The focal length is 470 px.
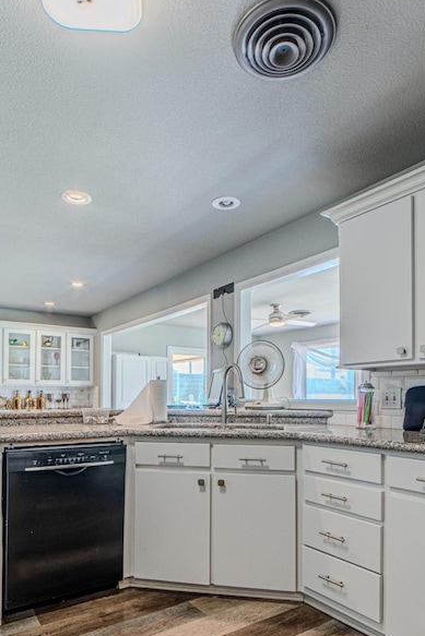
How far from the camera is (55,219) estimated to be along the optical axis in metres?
3.53

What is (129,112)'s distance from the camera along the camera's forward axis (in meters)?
2.33

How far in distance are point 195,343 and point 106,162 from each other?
562 centimetres

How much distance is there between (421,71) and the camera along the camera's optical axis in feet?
6.82

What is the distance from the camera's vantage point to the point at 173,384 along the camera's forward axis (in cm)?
789

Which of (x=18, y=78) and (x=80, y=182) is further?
(x=80, y=182)

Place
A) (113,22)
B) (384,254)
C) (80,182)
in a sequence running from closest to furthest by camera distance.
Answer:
(113,22) → (384,254) → (80,182)

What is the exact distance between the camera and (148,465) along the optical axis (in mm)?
2451

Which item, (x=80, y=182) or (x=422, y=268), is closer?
(x=422, y=268)

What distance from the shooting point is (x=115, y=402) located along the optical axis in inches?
266

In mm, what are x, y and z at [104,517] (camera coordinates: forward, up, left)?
(2319, -1063, 573)

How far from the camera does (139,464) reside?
245cm

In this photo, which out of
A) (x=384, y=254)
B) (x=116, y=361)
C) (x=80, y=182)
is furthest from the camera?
(x=116, y=361)

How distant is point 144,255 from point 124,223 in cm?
76

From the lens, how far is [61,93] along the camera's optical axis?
2185mm

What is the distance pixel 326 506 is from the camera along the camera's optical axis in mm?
2142

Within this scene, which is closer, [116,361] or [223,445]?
[223,445]

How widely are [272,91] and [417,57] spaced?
1.86 ft

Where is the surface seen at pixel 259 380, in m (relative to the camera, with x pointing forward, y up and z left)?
(3.27, -0.46, -0.33)

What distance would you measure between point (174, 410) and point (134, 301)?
2792mm

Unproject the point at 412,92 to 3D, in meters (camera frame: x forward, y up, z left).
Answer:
(2.20, 0.95, -0.86)

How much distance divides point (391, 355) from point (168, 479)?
1333 millimetres

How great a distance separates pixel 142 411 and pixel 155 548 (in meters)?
0.87
